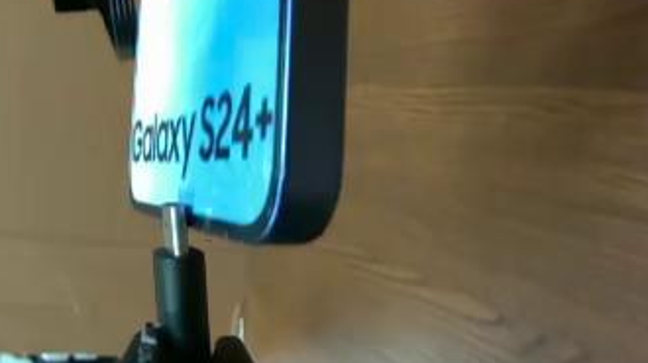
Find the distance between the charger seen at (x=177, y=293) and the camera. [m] 0.091m
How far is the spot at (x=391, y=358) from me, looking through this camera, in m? 0.601m
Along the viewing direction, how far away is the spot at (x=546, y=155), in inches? 18.1in
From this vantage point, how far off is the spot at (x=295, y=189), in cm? 6.6cm
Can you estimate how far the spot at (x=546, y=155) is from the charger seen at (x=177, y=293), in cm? 40.5cm
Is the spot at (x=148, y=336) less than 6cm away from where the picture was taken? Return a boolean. false
